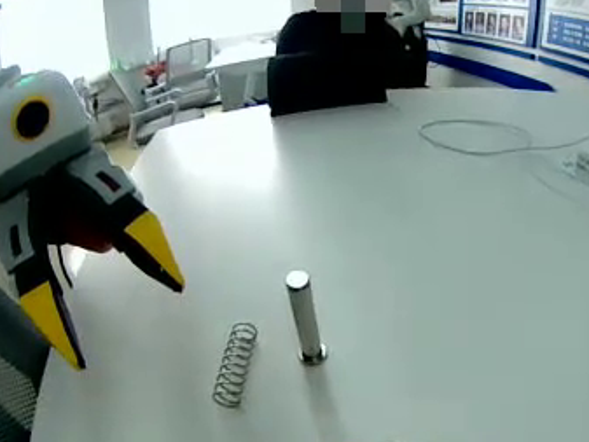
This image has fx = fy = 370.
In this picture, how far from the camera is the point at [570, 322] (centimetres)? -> It's about 18 cm away.
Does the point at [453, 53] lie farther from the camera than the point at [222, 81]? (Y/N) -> Y
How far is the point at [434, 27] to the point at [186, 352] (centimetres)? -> roughly 446 cm
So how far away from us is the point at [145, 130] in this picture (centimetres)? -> Maybe 235 cm.
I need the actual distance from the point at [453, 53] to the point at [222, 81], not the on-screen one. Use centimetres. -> I'd say 257 cm.
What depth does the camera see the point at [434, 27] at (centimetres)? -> About 366 cm.
